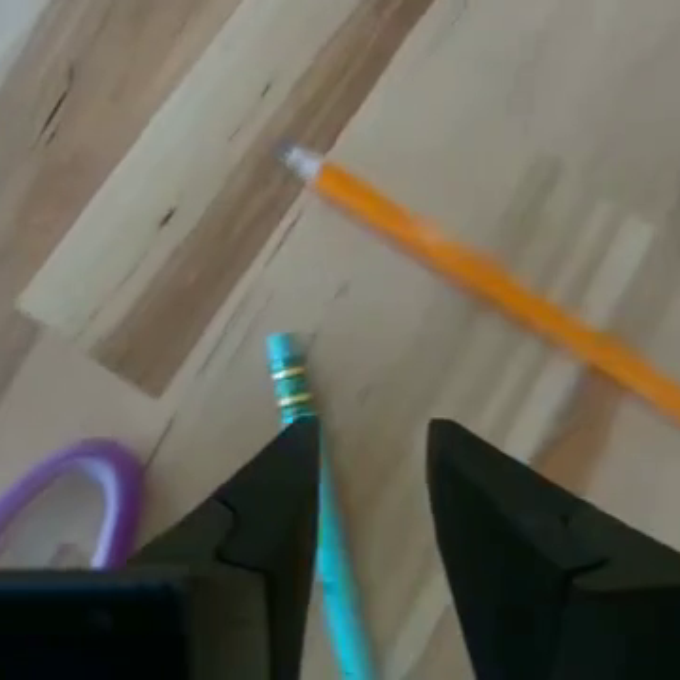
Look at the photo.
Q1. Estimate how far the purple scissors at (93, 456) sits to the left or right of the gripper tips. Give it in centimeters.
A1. 6.7 cm left, more or less.

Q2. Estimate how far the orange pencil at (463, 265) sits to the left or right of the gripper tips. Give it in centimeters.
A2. 2.5 cm right, more or less.

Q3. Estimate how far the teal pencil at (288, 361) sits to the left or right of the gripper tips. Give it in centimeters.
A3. 2.0 cm left, more or less.

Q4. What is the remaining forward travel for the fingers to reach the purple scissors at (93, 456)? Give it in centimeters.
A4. Around 3.3 cm forward.

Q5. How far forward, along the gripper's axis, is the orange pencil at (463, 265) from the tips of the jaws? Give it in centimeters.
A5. Estimated 6.2 cm.

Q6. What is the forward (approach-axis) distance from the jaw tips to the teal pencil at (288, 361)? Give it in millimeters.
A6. Estimated 47 mm.

